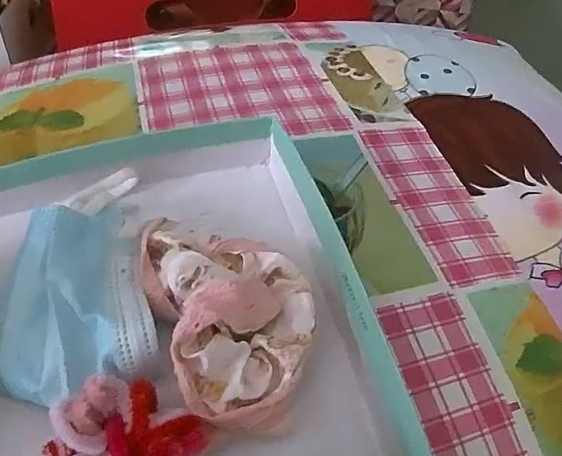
Is the spot at (277, 276) farther from the camera than the spot at (127, 21)?
Nope.

Estimate how far the spot at (127, 21) lies from the spot at (203, 12) in the physical scene. Give it in cm. Reply in plain English.
Close to 8 cm.

Along the viewing direction, how far away is the spot at (273, 106)? Give it in cm. Reply in plain English.
Approximately 32 cm.

The spot at (238, 31) is how far from the camera? Give it in cm. Reply in plain English.
Maybe 39 cm.

How much distance lies between the spot at (238, 31) and the spot at (273, 106), point to point? Give it in cm. Reply in plain English.
The distance is about 12 cm.

camera to the spot at (203, 12) distance pls
Give it in cm. Reply in plain English.
Estimated at 46 cm.

What's the distance to the spot at (308, 407) from the camera position? Give it in cm. Reply in plain English.
I'd estimate 18 cm.

How far do you reckon the spot at (308, 407) is from the spot at (253, 52)? Give it in cm. Reply in plain English.
Best guess: 28 cm.

